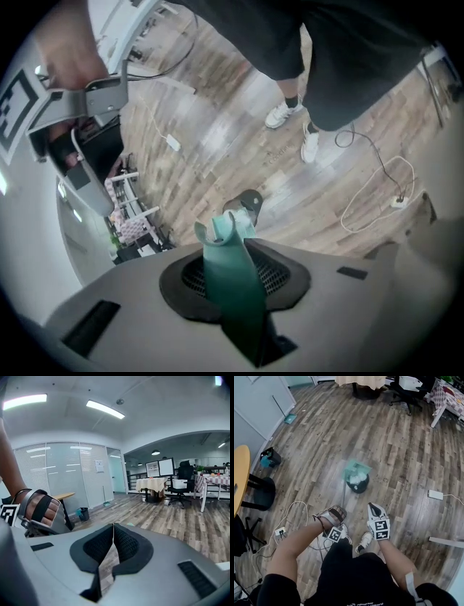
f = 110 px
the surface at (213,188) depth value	1.05 m
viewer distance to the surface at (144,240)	1.54 m
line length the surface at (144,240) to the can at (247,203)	2.09 m
